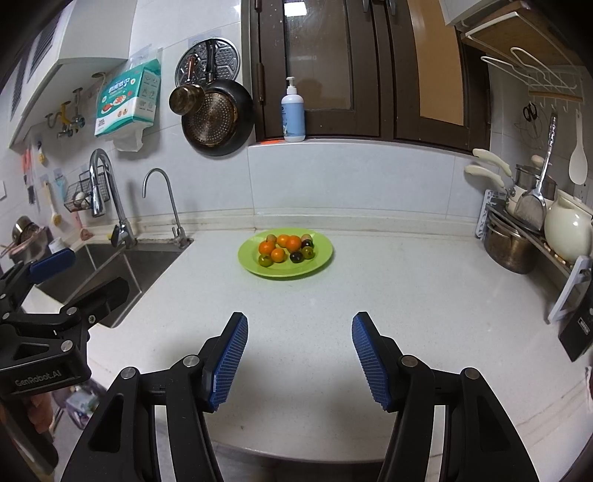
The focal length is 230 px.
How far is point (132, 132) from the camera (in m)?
0.479
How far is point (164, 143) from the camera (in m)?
0.567
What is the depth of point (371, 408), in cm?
22.3
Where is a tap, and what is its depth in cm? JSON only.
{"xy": [122, 231], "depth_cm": 63.1}
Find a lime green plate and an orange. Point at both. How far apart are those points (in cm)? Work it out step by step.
Lime green plate: at (248, 255), depth ≈ 52.0 cm
Orange: at (278, 255), depth ≈ 49.3 cm
Offset across the image ≈ 7.4 cm
Depth offset = 52.0 - 49.3 = 2.7 cm
Straight-line distance = sqrt(offset across the image^2 + depth offset^2) = sqrt(7.4^2 + 2.7^2) = 7.9 cm
